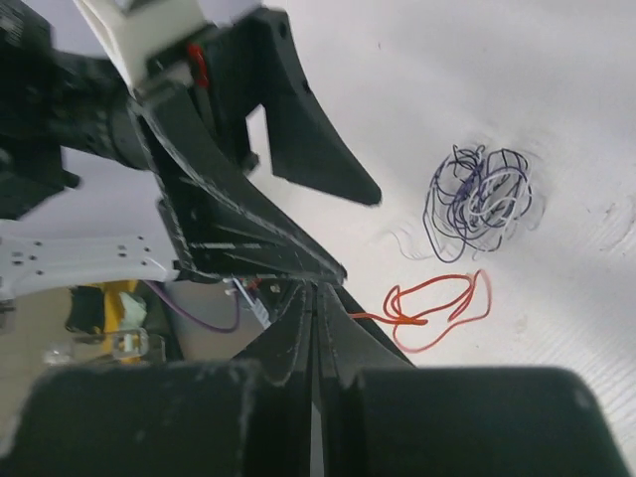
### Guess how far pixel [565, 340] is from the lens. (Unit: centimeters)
31.6 centimeters

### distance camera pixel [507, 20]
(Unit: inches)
13.6 inches

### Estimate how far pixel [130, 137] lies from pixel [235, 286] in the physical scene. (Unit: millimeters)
506 millimeters

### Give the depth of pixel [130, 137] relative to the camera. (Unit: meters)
0.201 meters

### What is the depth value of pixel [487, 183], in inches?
14.2 inches

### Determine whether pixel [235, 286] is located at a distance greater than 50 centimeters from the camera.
yes

